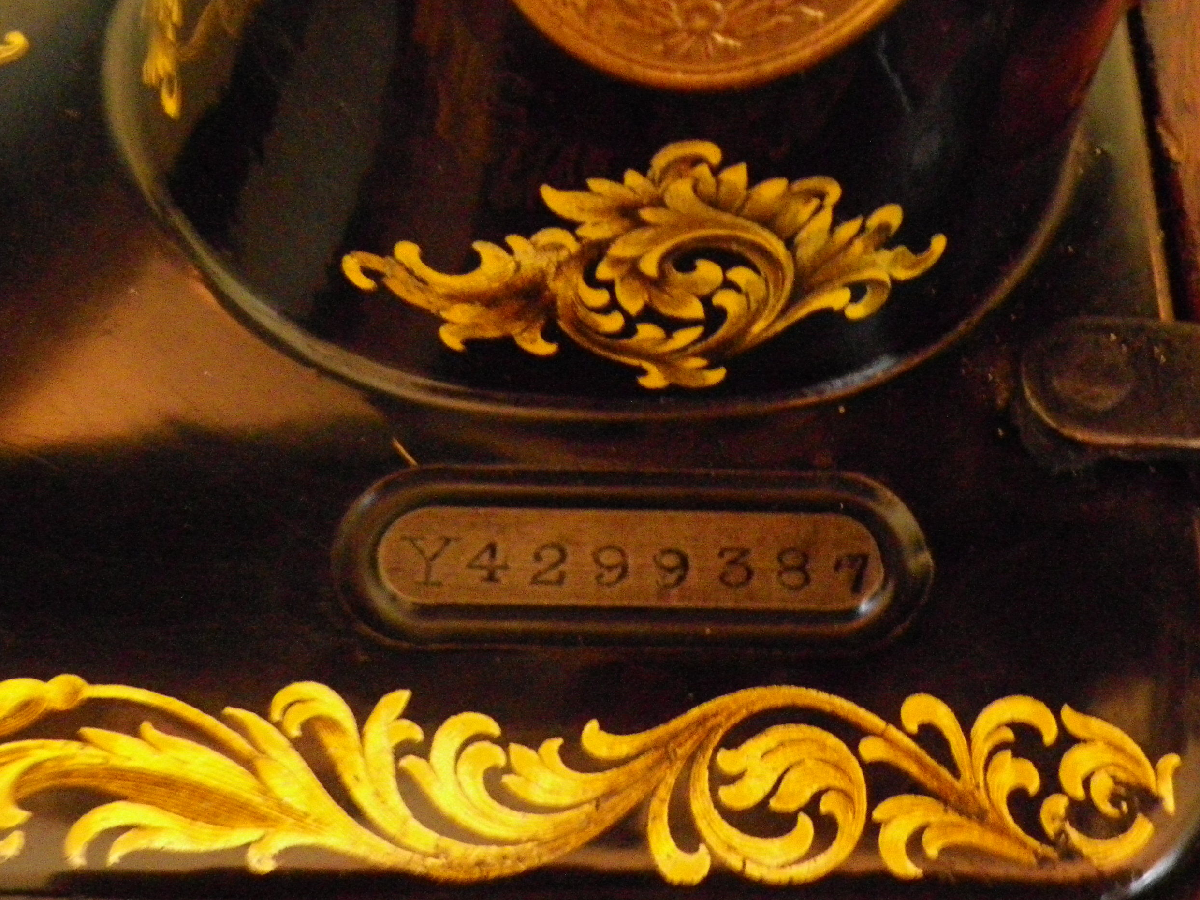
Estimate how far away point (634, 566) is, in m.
0.130
